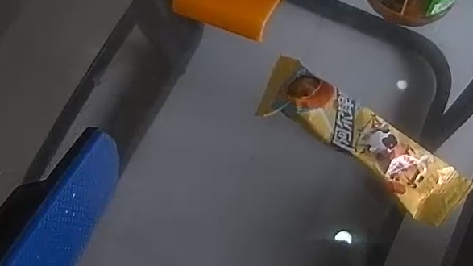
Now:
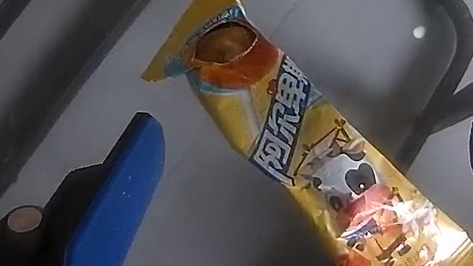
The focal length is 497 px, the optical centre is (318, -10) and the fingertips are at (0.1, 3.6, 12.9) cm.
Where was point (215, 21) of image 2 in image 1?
[294, 76]
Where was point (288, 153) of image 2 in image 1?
[350, 135]
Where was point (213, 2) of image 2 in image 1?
[288, 66]
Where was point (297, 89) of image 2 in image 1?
[348, 103]
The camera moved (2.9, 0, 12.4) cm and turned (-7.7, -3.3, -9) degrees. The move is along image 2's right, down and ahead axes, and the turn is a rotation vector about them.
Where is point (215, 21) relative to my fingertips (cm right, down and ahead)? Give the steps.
In image 1: (294, 76)
Lens distortion: small
Corrected for the turn = (294, 76) rotated by (7.7, 3.3, 9) degrees = (315, 6)
Disparity in x = 315 - 215 = 100 px
Pixels from centre = 315 - 318 = -3 px
Depth = (focal length × move right - pixels from centre × move ahead) / disparity = (497 × 2.9 - (-3) × 12.4) / 100 = (1441.3 - (-37.2)) / 100 = 1478.5 / 100 = 14.8 cm
Right of the camera = (x - centre x) × depth / focal length = (215 - 318) × 14.8 / 497 = -3.1 cm
Down from the camera = (y - centre y) × depth / focal length = (21 - (-10)) × 14.8 / 497 = 0.9 cm
From the fingertips = (right, down, depth) - fingertips = (-3.1, 0.9, 14.8) - (0.1, 3.6, 12.9) = (-3.2, -2.7, 1.9) cm
Between the fingers? no
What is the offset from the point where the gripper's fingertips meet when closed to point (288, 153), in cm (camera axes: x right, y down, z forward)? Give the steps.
In image 1: (350, 135)
Lens distortion: small
Corrected for the turn = (350, 135) rotated by (7.7, 3.3, 9) degrees = (360, 71)
Disparity in y = 71 - 153 = -82 px
Pixels from centre = 71 - (-10) = 81 px
Depth = (focal length × move down - pixels from centre × move ahead) / disparity = (497 × 0 - 81 × 12.4) / (-82) = (0 - 1004.4) / (-82) = -1004.4 / (-82) = 12.2 cm
Right of the camera ≈ -0.8 cm
Down from the camera ≈ 4.2 cm
From the fingertips = (right, down, depth) - fingertips = (-0.8, 4.2, 12.2) - (0.1, 3.6, 12.9) = (-0.9, 0.6, -0.7) cm
Between the fingers? yes
